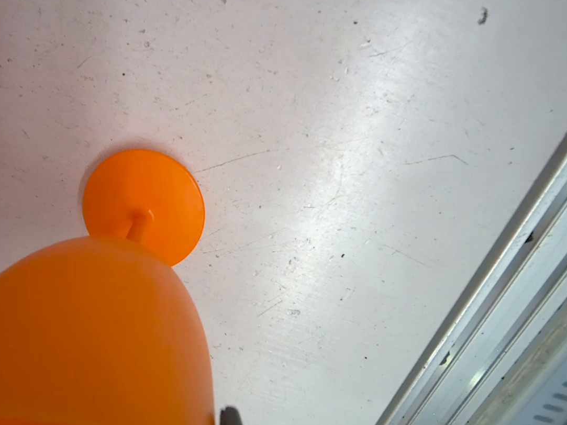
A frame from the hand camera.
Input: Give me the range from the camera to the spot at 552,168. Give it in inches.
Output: 9.8 in
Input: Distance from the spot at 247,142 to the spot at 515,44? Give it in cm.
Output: 14.6 cm
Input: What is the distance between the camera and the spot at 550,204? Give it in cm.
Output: 25.8 cm
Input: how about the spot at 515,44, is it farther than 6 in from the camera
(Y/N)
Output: Y
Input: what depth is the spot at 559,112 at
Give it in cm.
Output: 23.8 cm
